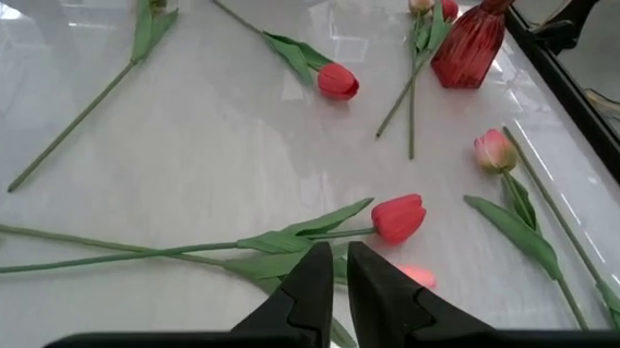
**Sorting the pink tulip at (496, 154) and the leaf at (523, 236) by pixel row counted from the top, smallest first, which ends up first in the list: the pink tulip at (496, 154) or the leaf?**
the pink tulip

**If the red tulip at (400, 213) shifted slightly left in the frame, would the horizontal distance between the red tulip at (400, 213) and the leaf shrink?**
no

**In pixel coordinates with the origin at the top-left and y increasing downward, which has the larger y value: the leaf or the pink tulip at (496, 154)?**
the leaf

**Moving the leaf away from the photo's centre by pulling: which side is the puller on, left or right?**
right

